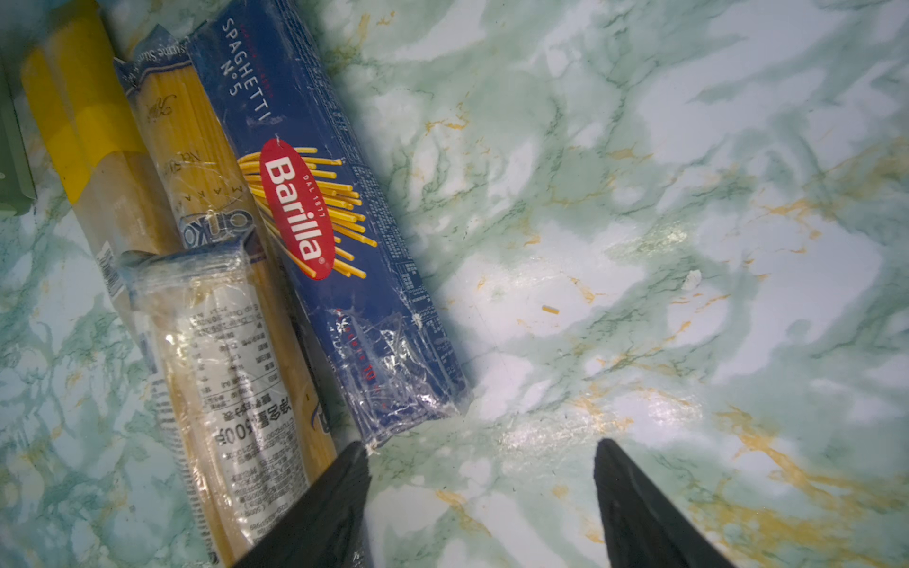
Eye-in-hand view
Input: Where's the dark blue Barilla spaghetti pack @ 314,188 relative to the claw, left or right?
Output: left
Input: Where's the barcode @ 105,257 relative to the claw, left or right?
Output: left
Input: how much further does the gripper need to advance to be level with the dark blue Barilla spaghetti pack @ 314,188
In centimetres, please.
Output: 11.8 cm
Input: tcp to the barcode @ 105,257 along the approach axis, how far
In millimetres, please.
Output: 159 mm
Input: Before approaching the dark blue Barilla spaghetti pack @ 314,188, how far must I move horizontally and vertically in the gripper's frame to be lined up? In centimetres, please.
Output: left 9.0 cm, up 4.9 cm
